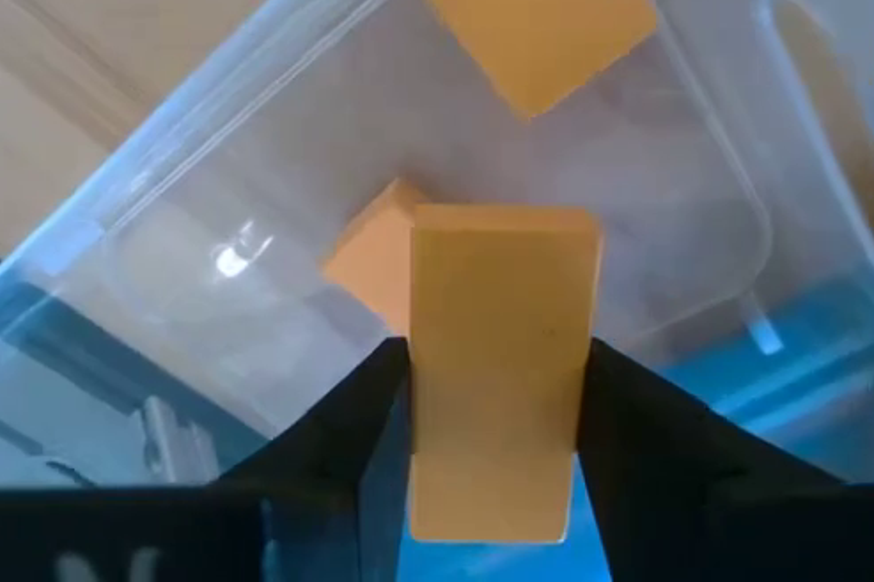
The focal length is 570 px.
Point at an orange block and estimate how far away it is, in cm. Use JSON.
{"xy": [500, 361], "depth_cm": 9.2}
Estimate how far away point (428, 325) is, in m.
0.09
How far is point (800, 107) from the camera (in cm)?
13.5
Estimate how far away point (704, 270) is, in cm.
16.3
